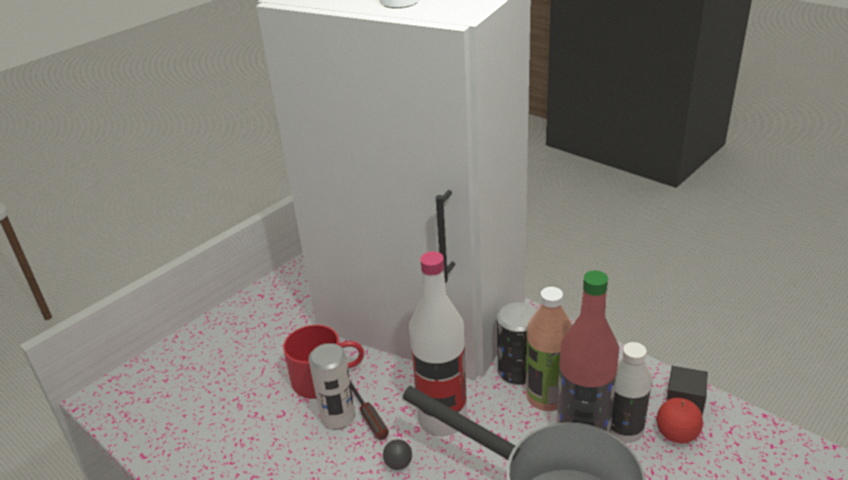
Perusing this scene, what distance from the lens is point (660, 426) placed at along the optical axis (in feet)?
3.553

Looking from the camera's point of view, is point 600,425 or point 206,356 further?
point 206,356

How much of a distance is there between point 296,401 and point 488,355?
31.4 centimetres

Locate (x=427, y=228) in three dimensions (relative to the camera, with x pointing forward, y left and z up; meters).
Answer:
(1.088, -0.005, 0.016)

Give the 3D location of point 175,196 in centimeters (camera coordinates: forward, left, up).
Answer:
(335.9, 109.5, 19.2)

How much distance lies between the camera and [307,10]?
0.984 metres

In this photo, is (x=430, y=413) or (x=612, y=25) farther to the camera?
(x=612, y=25)

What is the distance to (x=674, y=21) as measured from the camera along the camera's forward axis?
2823 millimetres

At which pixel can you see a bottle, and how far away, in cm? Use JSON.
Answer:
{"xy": [631, 394], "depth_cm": 104.6}

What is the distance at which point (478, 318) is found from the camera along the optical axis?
1159 mm

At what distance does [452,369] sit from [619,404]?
23.9 cm

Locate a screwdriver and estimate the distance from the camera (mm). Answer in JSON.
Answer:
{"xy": [371, 417], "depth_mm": 1145}

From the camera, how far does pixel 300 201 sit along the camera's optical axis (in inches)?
46.54

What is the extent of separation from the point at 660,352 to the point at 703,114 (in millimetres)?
1184

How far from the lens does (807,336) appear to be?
2.403m

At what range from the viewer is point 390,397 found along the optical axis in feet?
3.949

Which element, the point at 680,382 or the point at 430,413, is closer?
the point at 430,413

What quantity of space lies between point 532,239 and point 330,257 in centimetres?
179.7

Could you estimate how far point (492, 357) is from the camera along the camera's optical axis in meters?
1.247
